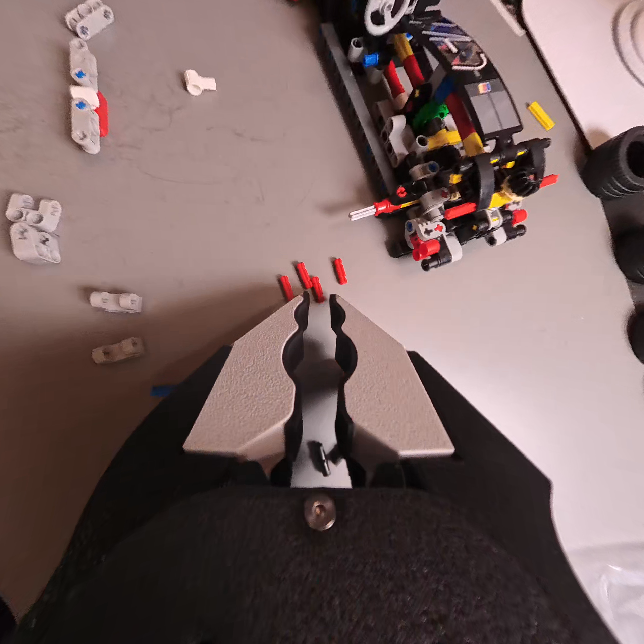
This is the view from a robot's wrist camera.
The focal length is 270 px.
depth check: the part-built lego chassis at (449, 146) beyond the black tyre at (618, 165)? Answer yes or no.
No

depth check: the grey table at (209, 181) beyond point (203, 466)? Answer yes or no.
Yes

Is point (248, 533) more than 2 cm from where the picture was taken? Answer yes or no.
Yes

